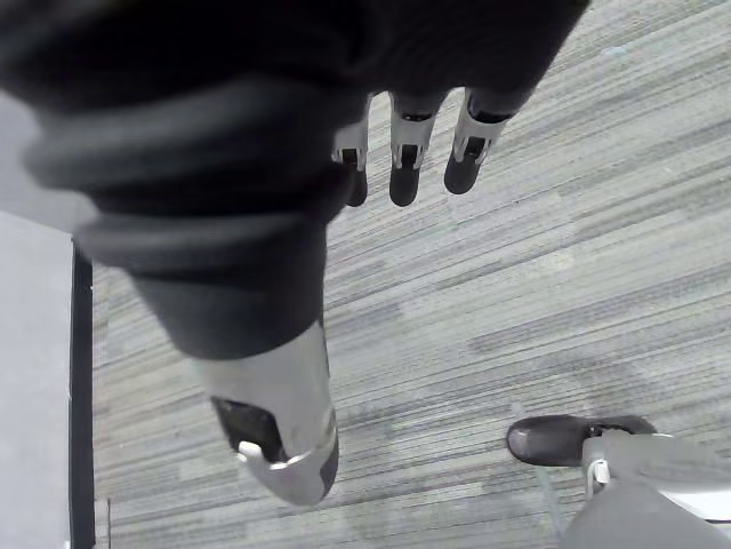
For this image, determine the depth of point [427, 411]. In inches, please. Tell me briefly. It's roughly 23.2 in from the lens.
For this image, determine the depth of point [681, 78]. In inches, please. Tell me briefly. It's roughly 22.2 in from the lens.
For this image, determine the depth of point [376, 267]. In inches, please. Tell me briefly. It's roughly 27.0 in from the lens.
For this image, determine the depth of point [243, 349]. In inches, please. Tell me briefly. It's roughly 2.5 in from the lens.
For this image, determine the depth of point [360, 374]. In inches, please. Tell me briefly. It's roughly 25.5 in from the lens.
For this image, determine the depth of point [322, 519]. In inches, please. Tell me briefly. It's roughly 24.1 in from the lens.
